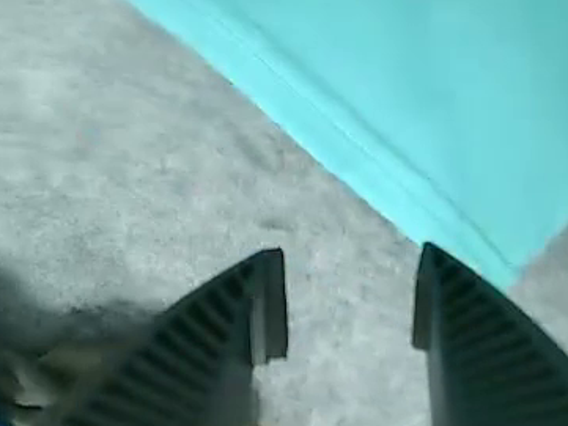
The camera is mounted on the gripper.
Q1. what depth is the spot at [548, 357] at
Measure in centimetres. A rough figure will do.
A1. Approximately 10 centimetres.

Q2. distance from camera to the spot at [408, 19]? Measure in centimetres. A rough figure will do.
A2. About 19 centimetres.

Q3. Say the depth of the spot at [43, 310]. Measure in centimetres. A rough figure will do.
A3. The camera is 25 centimetres from the spot at [43, 310].

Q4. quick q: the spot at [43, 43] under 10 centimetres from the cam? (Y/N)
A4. N.

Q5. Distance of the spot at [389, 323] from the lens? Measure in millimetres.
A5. I'd say 232 millimetres.

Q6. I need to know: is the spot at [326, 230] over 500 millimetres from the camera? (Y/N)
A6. N.

